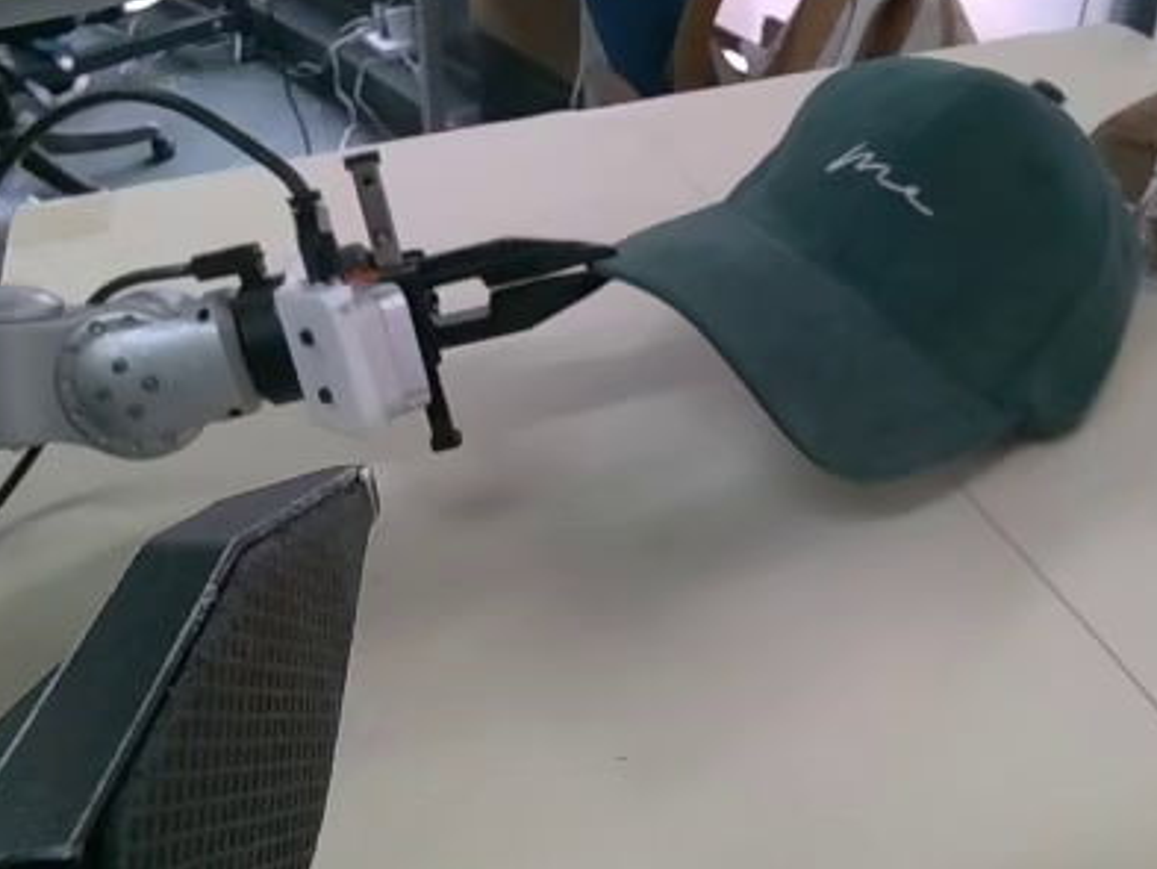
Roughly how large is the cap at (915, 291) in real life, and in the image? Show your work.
True size: about 17.1 cm
Opposite edges: (787, 133), (1030, 433)
Size in the image = sqrt((1030 - 787)^2 + (433 - 133)^2) = 386 px
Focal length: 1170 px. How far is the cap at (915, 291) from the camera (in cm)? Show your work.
Depth = focal length * true size / size in the image = 1170 * 17.1 / 386 = 51.8 cm
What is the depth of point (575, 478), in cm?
49.1
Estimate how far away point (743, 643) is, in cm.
41.9
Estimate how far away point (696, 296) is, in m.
0.461
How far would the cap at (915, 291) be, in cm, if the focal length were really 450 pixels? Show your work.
Depth = focal length * true size / size in the image = 450 * 17.1 / 386 = 19.9 cm
